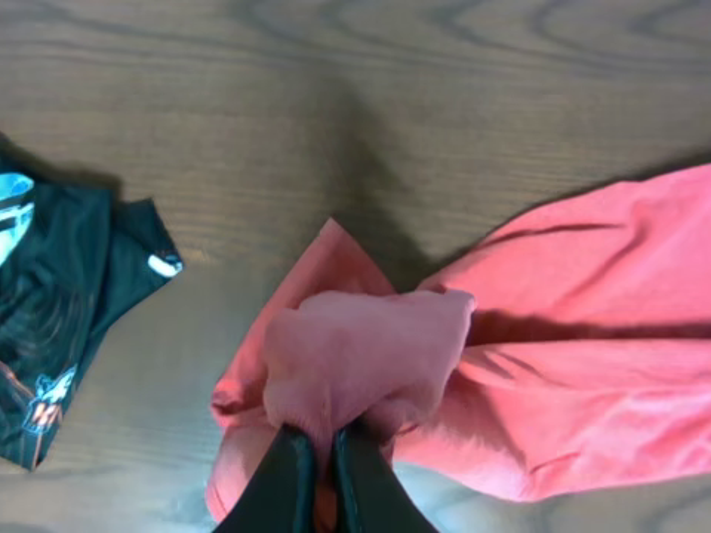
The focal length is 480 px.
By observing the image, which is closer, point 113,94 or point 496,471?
point 496,471

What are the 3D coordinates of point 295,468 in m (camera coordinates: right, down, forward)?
(-0.009, 0.030, 0.070)

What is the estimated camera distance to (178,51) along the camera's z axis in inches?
18.00

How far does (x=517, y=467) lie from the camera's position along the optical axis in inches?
16.30

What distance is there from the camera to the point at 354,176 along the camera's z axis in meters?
0.455

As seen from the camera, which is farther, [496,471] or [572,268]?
[572,268]

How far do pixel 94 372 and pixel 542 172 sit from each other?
45.5 centimetres

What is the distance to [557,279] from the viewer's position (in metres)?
0.452

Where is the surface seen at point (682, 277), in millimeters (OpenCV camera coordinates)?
(303, 10, 465)

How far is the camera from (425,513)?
0.424 m

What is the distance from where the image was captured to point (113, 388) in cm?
41.5

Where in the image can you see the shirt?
[363, 356]

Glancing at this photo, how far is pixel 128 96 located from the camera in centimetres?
44.8

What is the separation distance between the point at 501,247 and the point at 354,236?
13.4 cm

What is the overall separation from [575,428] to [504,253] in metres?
0.163

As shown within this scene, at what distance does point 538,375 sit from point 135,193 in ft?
1.310

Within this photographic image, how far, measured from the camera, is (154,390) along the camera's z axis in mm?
417
